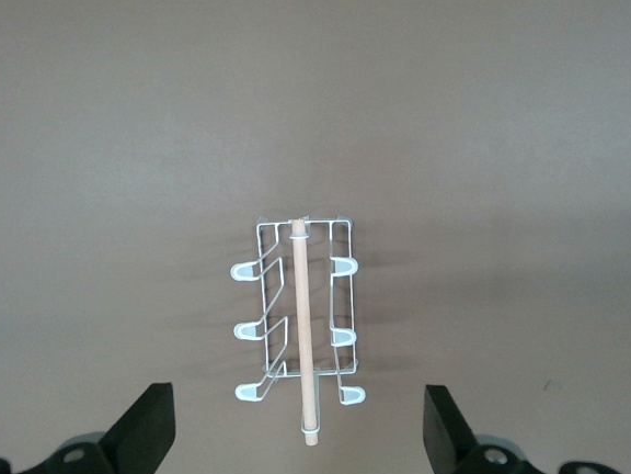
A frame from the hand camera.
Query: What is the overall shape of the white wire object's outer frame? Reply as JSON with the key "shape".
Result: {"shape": "rectangle"}
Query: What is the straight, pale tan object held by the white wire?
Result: A wooden rod
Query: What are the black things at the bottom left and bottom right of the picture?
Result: Gripper fingers
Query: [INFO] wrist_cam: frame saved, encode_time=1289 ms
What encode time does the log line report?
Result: The log line reports an encode time of 1289 ms.
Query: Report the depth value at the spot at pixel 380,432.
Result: Roughly 64.7 centimeters.
